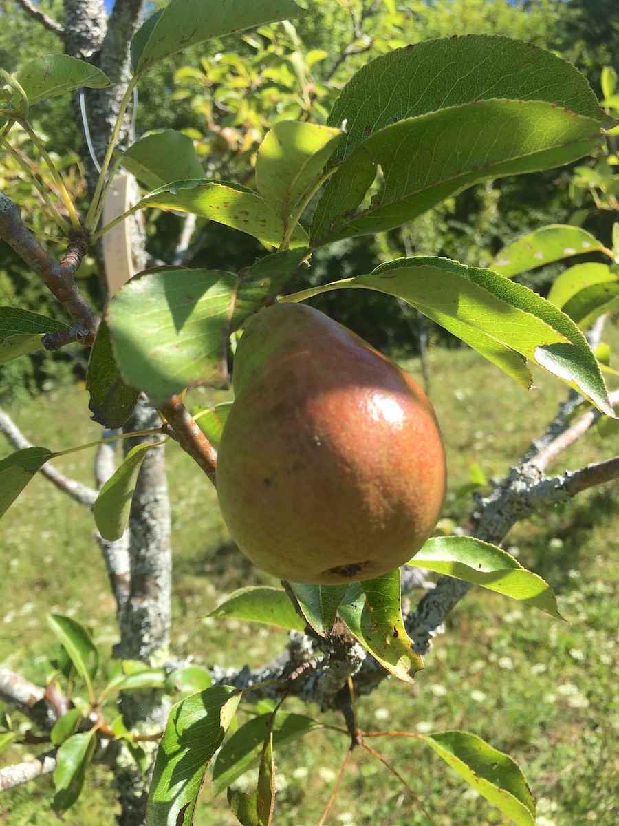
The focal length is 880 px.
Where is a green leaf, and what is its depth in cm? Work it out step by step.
Location: (444, 166)
Opposite edges: (315, 211), (587, 117)
Span in the image = √((587 - 315)² + (211 - 117)²) = 288 px
Physical span ≈ 8.8 cm
Depth = focal length · physical span / span in the image = 880 · 8.8 / 288 = 26.9 cm
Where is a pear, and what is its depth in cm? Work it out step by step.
Location: (325, 453)
Opposite edges: (283, 304), (362, 579)
Span in the image = √((362 - 283)² + (579 - 304)²) = 286 px
Physical span ≈ 8.4 cm
Depth = focal length · physical span / span in the image = 880 · 8.4 / 286 = 25.8 cm
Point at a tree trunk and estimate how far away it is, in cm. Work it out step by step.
Location: (150, 480)
Opposite edges: (98, 0), (144, 821)
Span in the image = √((144 - 98)² + (821 - 0)²) = 822 px
Physical span ≈ 57.4 cm
Depth = focal length · physical span / span in the image = 880 · 57.4 / 822 = 61.5 cm
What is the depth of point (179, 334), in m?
0.238
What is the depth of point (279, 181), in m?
0.275
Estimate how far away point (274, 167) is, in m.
0.270
